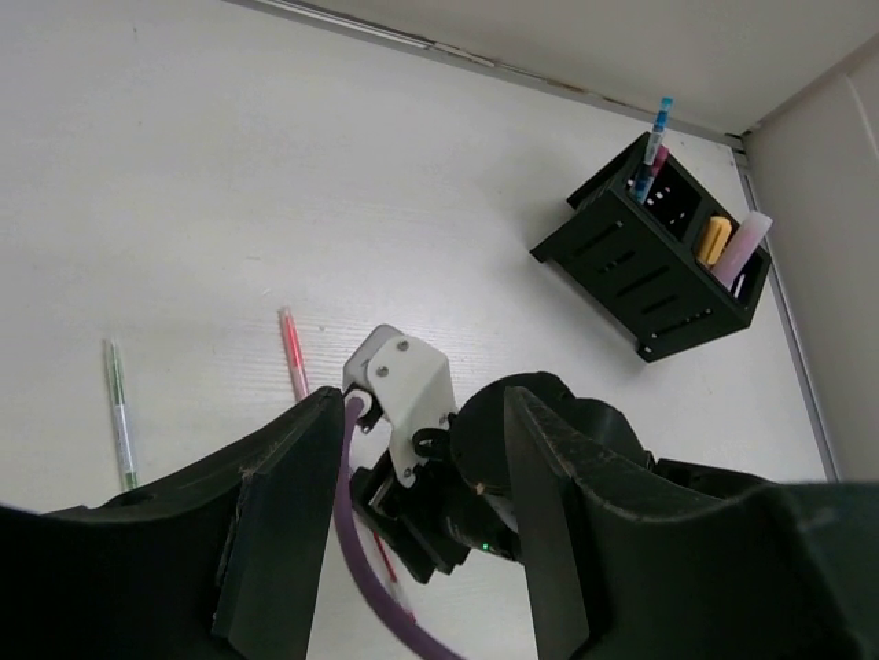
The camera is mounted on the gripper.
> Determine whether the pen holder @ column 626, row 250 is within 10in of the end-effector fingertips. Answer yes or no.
no
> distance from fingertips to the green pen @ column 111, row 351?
33.2cm
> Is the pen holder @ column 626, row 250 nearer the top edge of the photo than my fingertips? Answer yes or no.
yes
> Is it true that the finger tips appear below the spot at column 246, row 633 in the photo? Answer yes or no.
no
